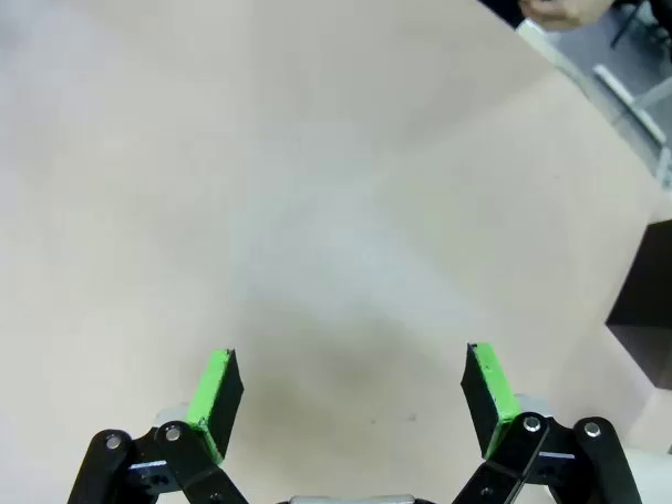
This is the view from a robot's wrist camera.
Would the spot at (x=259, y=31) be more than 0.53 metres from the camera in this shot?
no
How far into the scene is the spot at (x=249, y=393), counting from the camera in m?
around 0.236 metres
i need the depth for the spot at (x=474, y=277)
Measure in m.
around 0.263 metres
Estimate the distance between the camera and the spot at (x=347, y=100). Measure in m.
around 0.264 metres
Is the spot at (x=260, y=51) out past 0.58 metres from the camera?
no
